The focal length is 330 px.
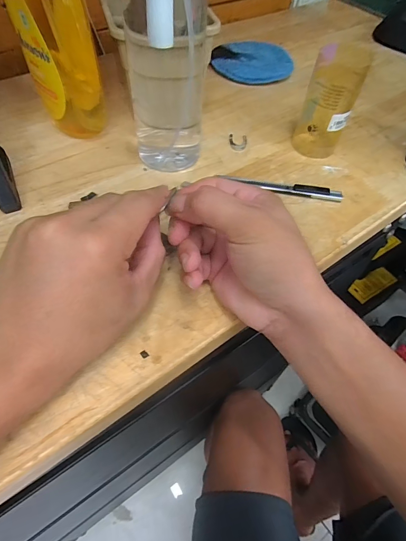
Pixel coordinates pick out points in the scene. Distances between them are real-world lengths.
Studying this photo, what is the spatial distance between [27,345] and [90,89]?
30.4 centimetres

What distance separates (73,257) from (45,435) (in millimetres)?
123

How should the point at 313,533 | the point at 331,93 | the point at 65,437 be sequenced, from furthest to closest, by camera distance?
the point at 313,533
the point at 331,93
the point at 65,437

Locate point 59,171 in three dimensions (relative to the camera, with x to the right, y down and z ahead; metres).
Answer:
(-0.148, -0.101, 0.339)

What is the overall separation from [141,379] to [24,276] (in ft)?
0.344

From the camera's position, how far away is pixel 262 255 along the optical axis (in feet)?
0.659

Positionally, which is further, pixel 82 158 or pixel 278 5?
pixel 278 5

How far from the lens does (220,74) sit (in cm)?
47.2

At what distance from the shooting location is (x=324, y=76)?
33.1 cm

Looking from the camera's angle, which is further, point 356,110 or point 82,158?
point 356,110

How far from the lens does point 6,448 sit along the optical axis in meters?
0.197

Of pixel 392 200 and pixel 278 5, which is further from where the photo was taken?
pixel 278 5

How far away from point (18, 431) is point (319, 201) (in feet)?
1.052

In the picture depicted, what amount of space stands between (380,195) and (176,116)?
0.227m

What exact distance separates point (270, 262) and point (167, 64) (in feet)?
0.655

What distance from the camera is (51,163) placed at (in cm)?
34.9

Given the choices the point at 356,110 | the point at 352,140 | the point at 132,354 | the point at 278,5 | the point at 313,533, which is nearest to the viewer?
the point at 132,354

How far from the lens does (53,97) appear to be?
336mm

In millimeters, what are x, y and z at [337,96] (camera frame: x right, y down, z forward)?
(133, -172, 330)

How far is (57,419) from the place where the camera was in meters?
0.207

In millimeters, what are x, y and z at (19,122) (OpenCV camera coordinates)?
(-219, -177, 394)

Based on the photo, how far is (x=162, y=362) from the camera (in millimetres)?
233

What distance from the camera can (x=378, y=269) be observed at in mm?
1209
